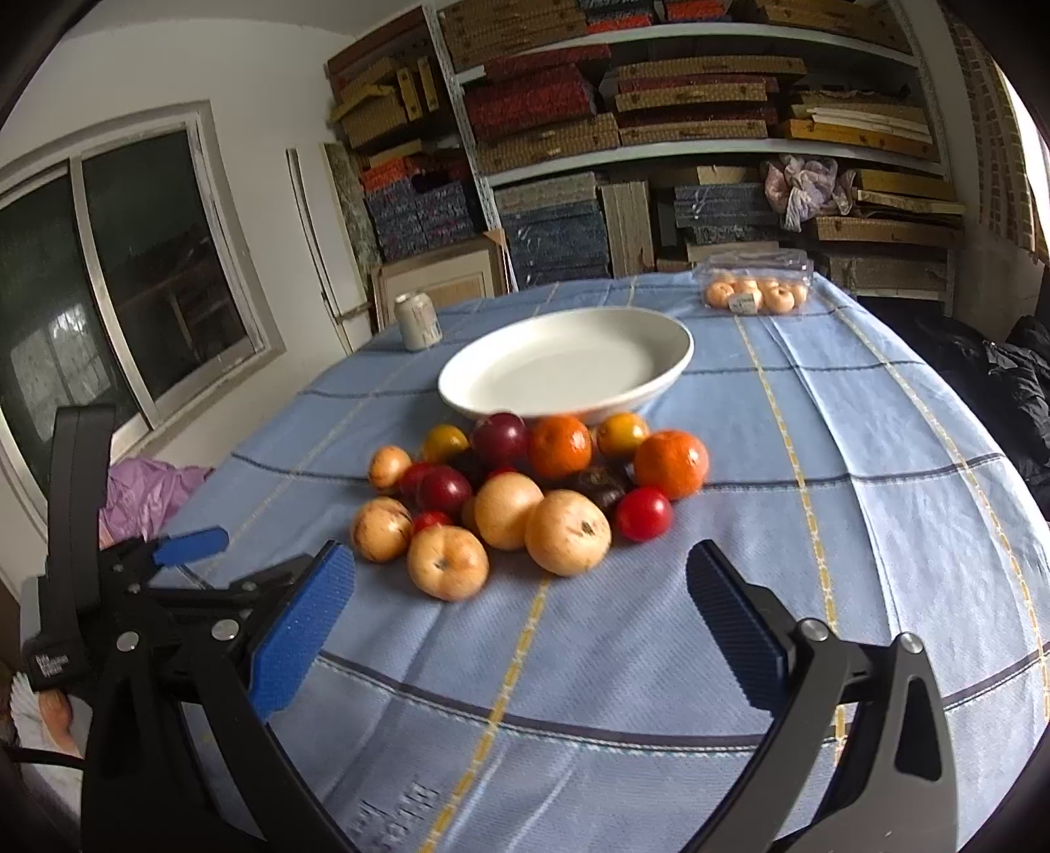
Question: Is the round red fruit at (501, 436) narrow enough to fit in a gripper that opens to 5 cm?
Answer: yes

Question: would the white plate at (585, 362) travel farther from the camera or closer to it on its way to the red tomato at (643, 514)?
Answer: closer

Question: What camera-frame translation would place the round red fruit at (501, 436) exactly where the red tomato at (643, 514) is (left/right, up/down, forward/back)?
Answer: 8.1 cm right; 4.2 cm down; 5.2 cm back

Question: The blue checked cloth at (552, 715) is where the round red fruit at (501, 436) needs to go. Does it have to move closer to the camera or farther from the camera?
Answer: closer

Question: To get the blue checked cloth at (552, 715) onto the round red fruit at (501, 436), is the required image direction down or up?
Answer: up

